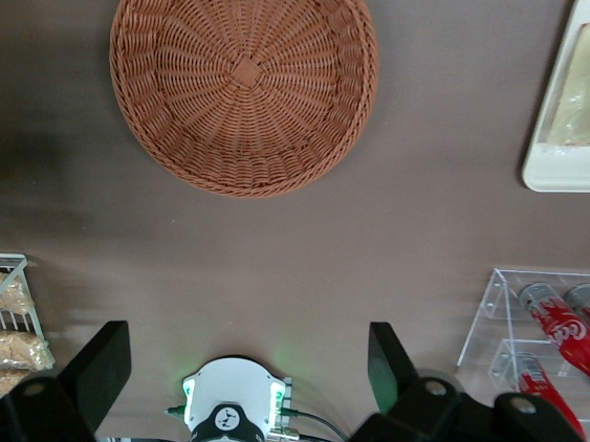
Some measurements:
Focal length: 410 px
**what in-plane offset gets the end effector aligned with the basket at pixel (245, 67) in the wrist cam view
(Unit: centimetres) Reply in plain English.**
Lining the jaws up with the basket at pixel (245, 67) requires a translation of 3.0 cm left and 15.2 cm up.

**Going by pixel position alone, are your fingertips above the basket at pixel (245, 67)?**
No.

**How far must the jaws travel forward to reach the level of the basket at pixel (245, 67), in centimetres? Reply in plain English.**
Projected onto the approach axis, the distance from the fingertips to the basket at pixel (245, 67) comes to 34.9 cm.

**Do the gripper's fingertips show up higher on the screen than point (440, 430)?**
Yes.

